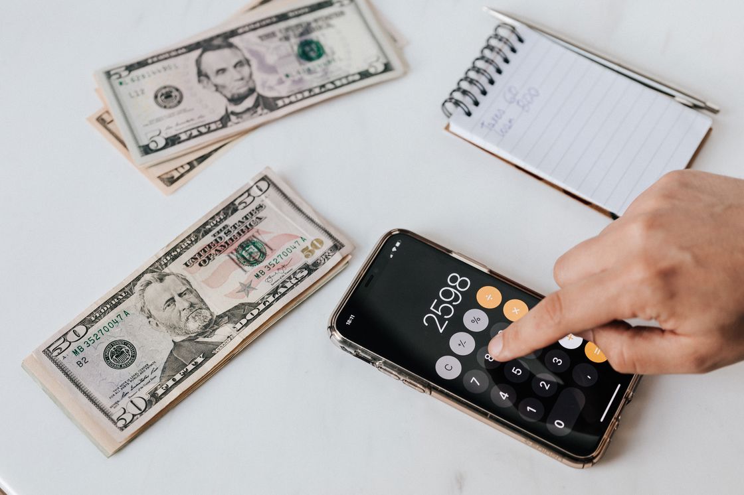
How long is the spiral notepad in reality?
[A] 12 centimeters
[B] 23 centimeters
[A] 12 centimeters
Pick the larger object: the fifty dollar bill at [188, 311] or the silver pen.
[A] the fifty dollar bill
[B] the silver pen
[A] the fifty dollar bill
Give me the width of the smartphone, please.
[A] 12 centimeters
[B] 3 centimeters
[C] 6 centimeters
[C] 6 centimeters
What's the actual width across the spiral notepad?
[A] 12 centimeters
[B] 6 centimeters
[B] 6 centimeters
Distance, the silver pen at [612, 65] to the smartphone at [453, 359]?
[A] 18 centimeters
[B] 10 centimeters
[A] 18 centimeters
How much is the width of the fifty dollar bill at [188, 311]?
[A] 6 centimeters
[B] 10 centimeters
[A] 6 centimeters
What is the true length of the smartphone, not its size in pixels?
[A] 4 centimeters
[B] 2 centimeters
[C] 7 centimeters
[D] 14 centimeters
[D] 14 centimeters
